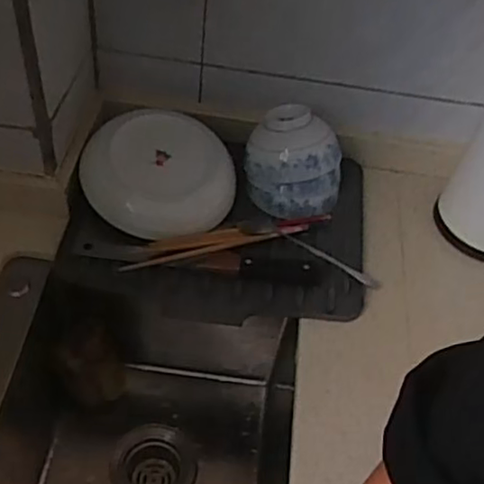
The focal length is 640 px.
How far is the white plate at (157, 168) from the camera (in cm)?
78.1
